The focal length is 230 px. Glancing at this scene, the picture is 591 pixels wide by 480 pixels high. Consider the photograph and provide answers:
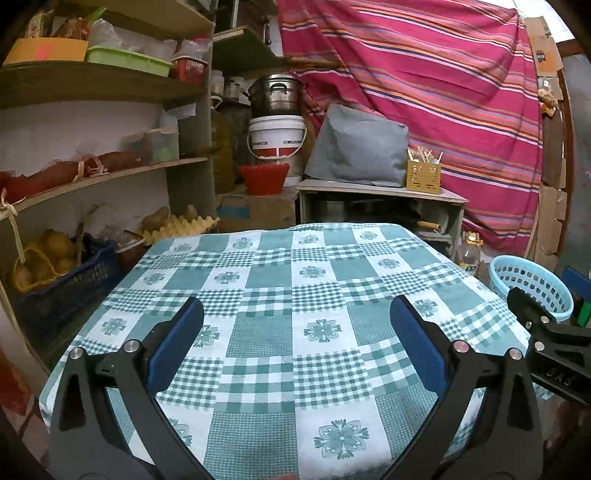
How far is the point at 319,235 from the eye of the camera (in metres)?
0.593

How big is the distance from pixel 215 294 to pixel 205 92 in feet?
2.719

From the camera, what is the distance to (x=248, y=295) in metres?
0.357

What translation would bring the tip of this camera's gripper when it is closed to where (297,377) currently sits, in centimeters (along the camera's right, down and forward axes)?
(0.2, 11.8, 8.0)

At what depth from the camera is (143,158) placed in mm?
624

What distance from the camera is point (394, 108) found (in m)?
1.036

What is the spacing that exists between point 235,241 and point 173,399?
41.7 centimetres

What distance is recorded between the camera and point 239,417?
0.160 m

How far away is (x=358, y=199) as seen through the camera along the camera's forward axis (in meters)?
1.074

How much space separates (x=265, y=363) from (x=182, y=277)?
0.877ft

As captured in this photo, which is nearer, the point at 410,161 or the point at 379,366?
the point at 379,366

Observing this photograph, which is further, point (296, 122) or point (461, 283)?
point (296, 122)

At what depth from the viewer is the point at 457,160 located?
1022mm

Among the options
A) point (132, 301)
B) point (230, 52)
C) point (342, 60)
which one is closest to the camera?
point (132, 301)

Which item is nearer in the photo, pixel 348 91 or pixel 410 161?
pixel 410 161

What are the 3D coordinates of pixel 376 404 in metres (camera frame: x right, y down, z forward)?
(0.079, 0.166, 0.167)

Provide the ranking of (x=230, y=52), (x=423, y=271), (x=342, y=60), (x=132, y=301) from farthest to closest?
1. (x=342, y=60)
2. (x=230, y=52)
3. (x=423, y=271)
4. (x=132, y=301)

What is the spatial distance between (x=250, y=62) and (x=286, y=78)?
317 mm

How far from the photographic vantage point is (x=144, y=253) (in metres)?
0.585

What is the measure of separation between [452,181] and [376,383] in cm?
129.5

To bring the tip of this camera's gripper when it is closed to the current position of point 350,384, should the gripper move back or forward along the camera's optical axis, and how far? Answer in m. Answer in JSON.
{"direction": "forward", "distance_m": 0.066}

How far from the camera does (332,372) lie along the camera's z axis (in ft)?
0.701

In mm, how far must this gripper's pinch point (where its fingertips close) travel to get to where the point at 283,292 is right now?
243

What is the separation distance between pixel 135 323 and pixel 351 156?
992 millimetres

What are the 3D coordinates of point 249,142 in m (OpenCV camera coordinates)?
(-0.245, -0.499, 1.137)

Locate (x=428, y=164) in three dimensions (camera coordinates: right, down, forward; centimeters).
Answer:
(57.1, -30.4, 82.7)

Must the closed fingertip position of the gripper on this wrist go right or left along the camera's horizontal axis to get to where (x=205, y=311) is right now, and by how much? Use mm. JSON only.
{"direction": "left", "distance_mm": 136}
